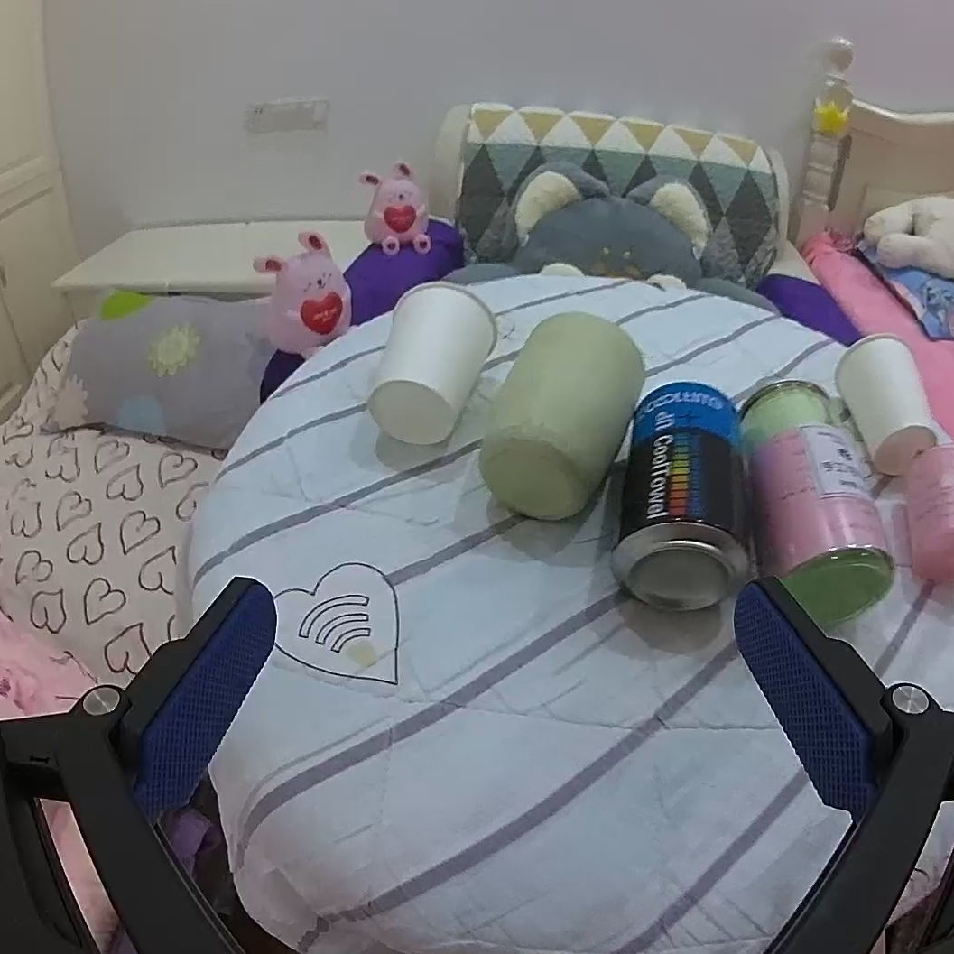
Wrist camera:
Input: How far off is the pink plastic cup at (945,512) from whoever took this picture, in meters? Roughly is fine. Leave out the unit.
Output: 0.23
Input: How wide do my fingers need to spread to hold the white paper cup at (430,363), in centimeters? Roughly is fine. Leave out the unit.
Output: 6
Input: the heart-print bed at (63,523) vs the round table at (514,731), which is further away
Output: heart-print bed
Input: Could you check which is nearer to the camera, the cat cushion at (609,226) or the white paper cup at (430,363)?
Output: white paper cup
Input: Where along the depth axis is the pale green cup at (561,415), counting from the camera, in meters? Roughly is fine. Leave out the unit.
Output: 0.27
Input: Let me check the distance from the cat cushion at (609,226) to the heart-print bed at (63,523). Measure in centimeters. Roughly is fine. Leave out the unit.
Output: 110
